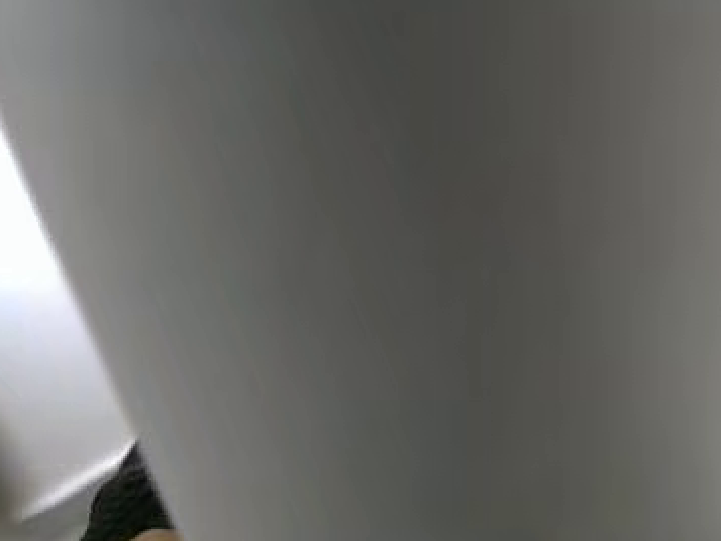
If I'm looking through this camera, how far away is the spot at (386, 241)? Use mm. 50
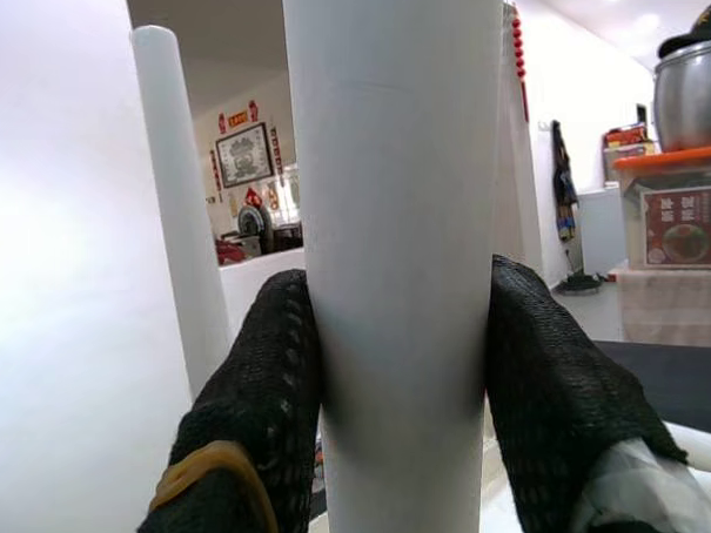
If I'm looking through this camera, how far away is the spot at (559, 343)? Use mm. 67
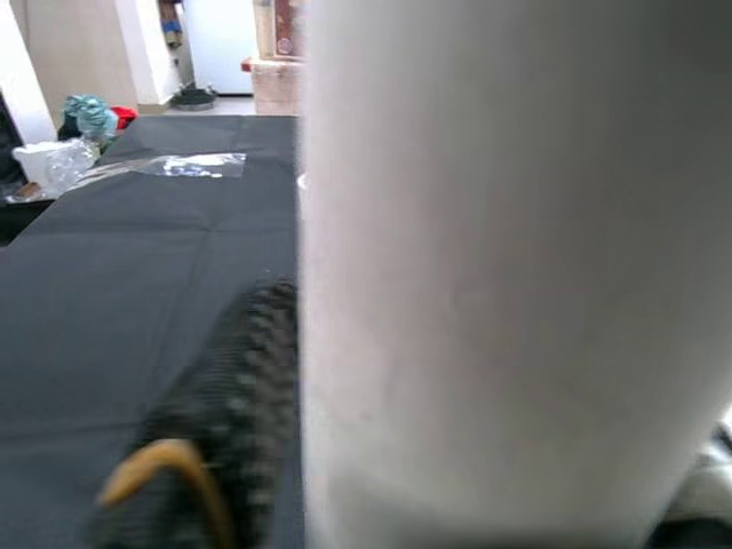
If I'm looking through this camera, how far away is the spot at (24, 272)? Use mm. 317
